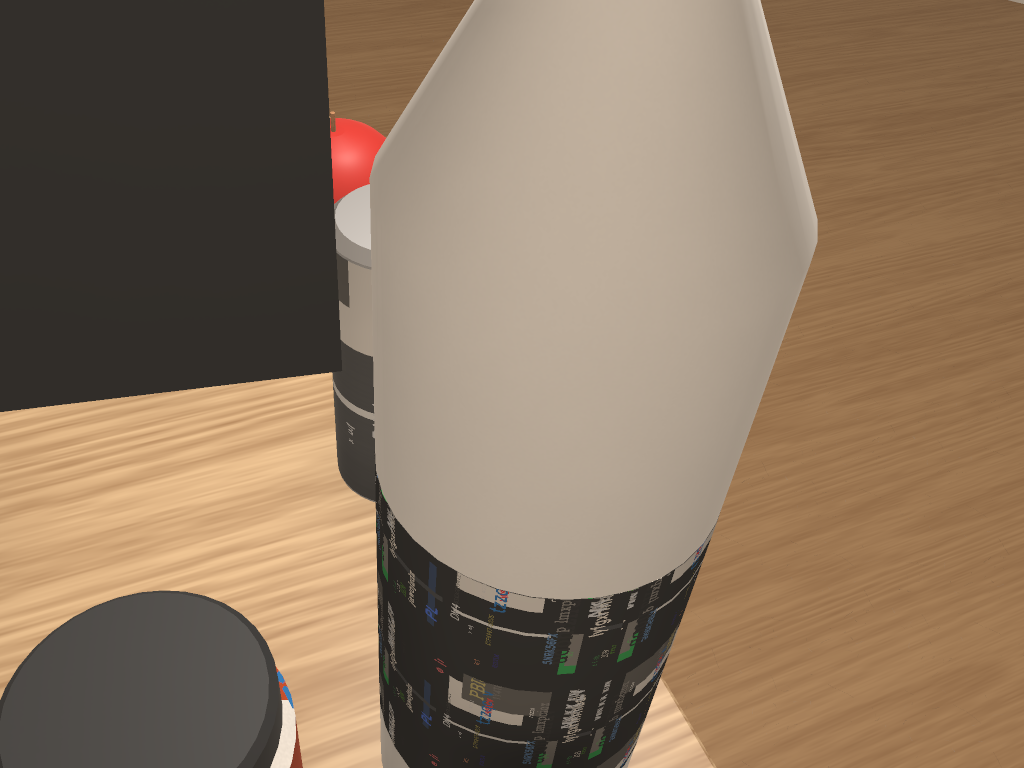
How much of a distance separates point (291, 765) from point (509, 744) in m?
0.06

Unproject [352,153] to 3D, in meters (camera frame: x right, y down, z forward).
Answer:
(-0.080, -0.116, 0.501)

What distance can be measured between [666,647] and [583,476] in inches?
3.75

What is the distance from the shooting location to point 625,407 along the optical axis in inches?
6.99

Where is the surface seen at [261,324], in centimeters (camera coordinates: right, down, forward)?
(-7.8, -1.9, 31.2)

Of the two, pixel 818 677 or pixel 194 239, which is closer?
pixel 194 239

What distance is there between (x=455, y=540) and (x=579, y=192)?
0.09 m

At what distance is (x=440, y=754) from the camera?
0.934 ft

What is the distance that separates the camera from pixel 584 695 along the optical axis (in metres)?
0.25

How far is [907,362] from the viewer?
4.780ft

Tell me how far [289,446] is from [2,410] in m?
0.15

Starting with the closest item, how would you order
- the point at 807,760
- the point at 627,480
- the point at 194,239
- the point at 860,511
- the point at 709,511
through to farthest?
the point at 627,480
the point at 709,511
the point at 194,239
the point at 807,760
the point at 860,511

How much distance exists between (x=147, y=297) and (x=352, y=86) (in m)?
1.71

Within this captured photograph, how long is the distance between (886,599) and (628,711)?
3.204 ft

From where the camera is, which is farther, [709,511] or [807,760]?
[807,760]

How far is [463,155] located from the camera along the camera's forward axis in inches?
6.55

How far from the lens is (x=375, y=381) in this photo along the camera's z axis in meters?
0.22

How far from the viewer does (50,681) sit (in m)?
0.22

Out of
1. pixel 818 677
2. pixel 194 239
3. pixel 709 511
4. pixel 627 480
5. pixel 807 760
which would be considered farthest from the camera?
pixel 818 677

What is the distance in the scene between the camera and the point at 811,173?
1816 millimetres

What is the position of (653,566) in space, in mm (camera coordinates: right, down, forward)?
(31, 40, 219)

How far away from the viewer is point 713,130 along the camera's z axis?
0.523 feet

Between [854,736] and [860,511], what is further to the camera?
[860,511]
